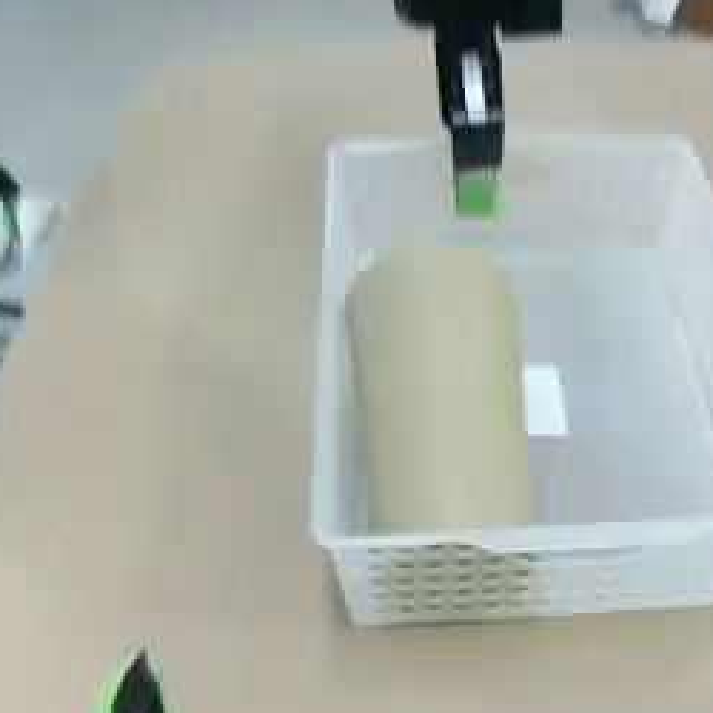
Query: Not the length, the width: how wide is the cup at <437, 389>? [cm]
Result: The width of the cup at <437, 389> is 7.5 centimetres.
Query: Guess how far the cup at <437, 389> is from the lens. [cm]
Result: From the viewpoint of this photo, the cup at <437, 389> is 44.0 centimetres away.
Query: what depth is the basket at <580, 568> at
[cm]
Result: Along the camera's viewing axis, the basket at <580, 568> is 41.4 centimetres out.
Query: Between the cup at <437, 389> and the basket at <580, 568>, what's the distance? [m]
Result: From the cup at <437, 389> to the basket at <580, 568> it is 0.096 metres.
